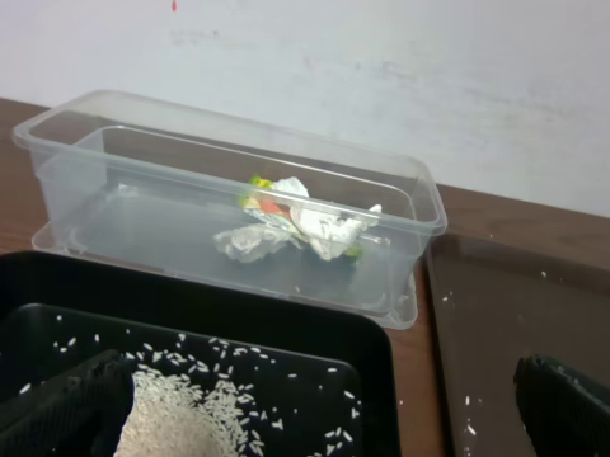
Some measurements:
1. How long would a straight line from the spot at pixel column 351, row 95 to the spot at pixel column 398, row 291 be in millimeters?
331
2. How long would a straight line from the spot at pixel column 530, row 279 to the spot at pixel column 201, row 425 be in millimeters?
369
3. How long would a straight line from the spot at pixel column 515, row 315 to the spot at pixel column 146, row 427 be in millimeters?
326
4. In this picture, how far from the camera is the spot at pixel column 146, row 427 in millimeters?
236
